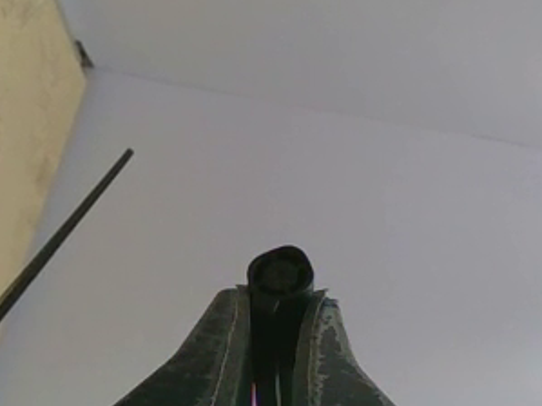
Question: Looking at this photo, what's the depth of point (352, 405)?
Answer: 9.1 centimeters

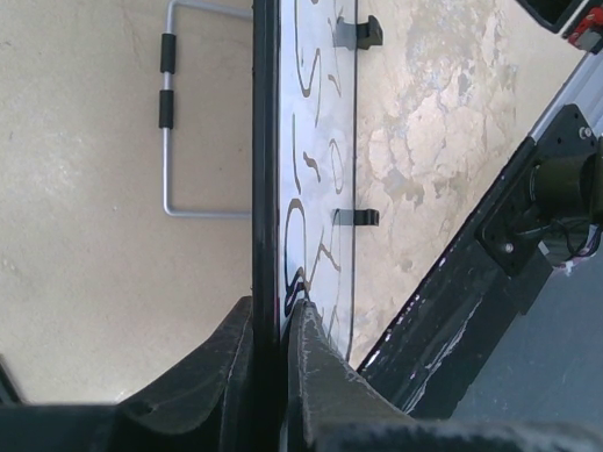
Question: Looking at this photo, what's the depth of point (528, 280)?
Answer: 52.0 centimeters

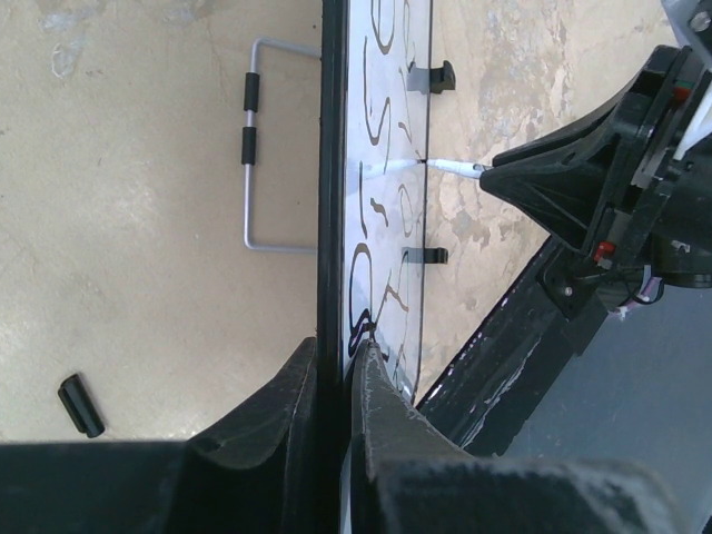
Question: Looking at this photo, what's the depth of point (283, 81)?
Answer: 35.9 centimeters

